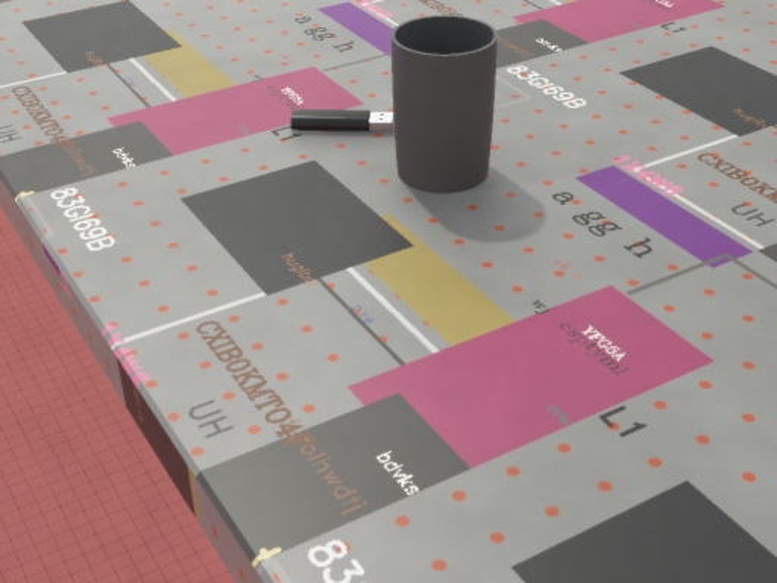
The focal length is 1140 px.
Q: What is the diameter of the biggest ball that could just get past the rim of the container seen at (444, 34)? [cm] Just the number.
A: 4.5
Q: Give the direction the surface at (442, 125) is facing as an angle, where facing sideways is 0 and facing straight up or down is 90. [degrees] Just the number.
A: 2
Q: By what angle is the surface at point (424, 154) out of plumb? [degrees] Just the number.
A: 3
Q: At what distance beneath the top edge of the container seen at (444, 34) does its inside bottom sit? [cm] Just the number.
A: 6.2
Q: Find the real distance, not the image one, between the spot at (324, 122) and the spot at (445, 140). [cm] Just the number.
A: 9.2
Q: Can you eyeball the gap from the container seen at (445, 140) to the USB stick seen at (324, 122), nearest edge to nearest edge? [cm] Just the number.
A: 2.5
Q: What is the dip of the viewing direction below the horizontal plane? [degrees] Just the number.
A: 35
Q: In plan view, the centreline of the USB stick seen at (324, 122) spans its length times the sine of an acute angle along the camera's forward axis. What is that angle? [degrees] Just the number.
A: 4
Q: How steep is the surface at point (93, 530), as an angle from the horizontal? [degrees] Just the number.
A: 0
